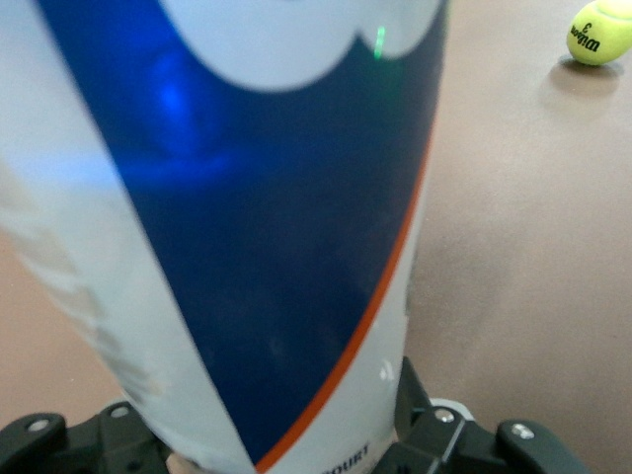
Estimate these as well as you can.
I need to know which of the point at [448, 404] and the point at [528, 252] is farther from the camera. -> The point at [528, 252]
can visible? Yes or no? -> Yes
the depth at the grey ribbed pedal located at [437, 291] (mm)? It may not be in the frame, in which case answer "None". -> None
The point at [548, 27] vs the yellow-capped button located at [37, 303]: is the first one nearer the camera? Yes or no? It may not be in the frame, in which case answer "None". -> None
